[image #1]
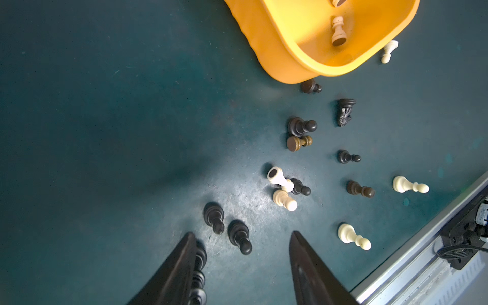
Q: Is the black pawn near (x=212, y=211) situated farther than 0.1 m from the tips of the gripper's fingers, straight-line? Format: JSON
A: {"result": false}
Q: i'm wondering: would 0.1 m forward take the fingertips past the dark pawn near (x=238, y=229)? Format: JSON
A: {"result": true}
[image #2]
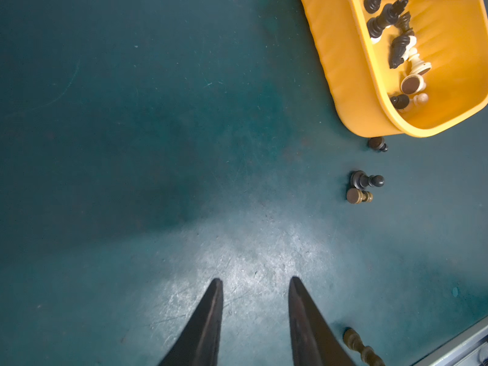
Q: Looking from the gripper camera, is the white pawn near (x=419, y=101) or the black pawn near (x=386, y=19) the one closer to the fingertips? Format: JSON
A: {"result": "black pawn"}
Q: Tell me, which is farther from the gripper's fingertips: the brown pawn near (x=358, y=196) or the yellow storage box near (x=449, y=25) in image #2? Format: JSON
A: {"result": "yellow storage box"}
